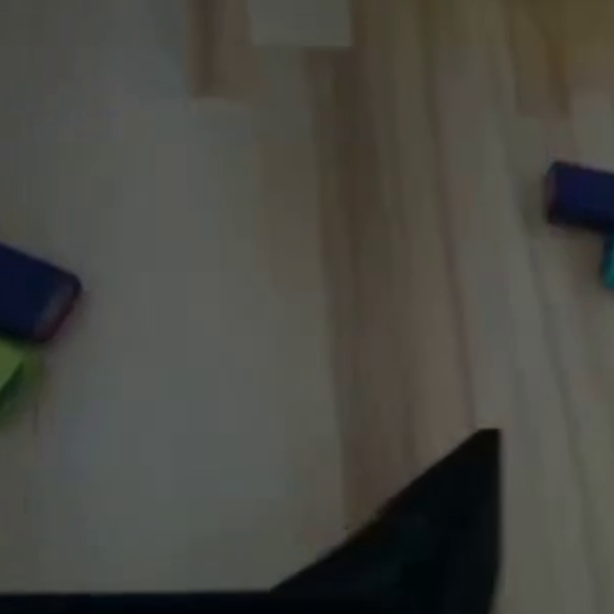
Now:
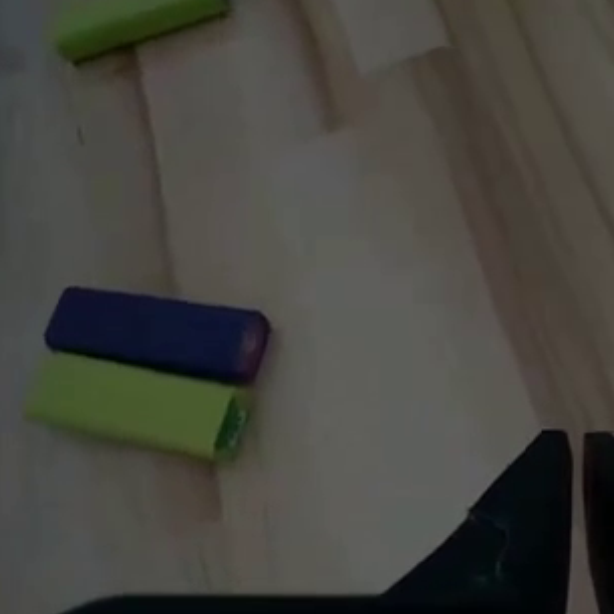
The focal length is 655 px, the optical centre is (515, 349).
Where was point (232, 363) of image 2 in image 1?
[30, 325]
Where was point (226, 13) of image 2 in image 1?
out of view
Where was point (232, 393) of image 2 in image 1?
[22, 359]
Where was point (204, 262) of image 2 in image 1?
[15, 191]
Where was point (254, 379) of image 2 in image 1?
[48, 341]
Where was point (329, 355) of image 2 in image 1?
[143, 337]
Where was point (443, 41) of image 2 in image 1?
[347, 43]
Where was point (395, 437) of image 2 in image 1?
[195, 440]
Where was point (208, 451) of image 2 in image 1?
out of view
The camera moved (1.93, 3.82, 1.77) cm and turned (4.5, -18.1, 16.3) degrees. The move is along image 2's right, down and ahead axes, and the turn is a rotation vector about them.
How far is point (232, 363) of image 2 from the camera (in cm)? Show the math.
Match in image 1: (30, 325)
Lens distortion: too large to triangulate
Depth ≈ 22.1 cm
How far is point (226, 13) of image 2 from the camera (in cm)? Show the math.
Match in image 1: out of view, so can't triangulate
Depth ≈ 29.9 cm
